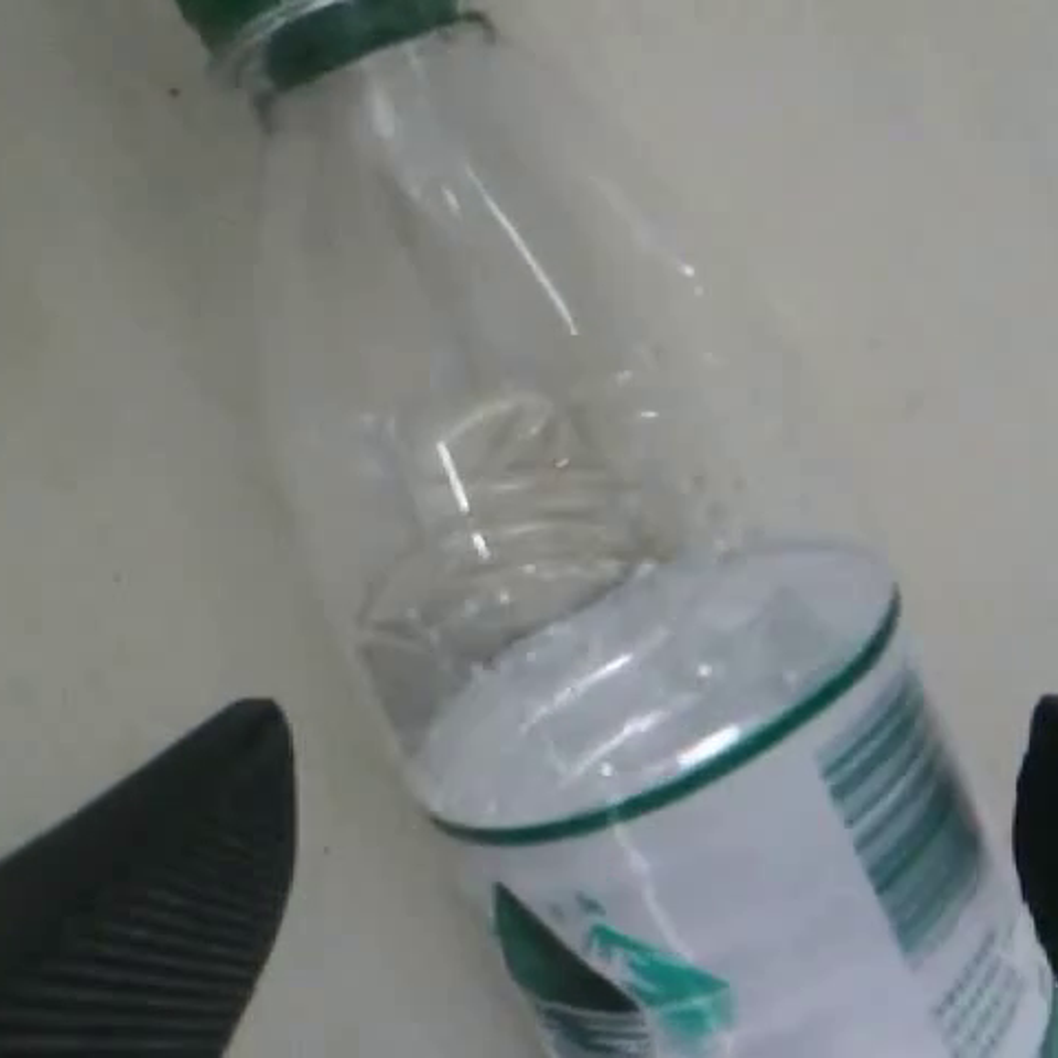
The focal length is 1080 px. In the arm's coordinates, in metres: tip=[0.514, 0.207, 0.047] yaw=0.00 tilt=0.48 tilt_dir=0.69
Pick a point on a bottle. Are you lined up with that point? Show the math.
Bottle: pixel (633, 660)
Where the gripper would land: (668, 773)
Offset right in the image ≈ -0.005 m
Offset up in the image ≈ 0.014 m
Image right, in the arm's axes = (cos(yaw), sin(yaw)) = (cos(0.00), sin(0.00)) = (1.000, 0.000)
Image up, in the arm's axes = (-sin(yaw), cos(yaw)) = (0.000, 1.000)
Move = offset right · image right + offset up · image up = -0.005 · (1.000, 0.000) + 0.014 · (0.000, 1.000) = (-0.005, 0.014) m
New position = tip + move = (0.514, 0.207) + (-0.005, 0.014) = (0.509, 0.221) m
Distance to move = √((-0.005)² + 0.014²) = 0.015 m
Lined up (within 0.02 m)? 0.015 < 0.02, so yes
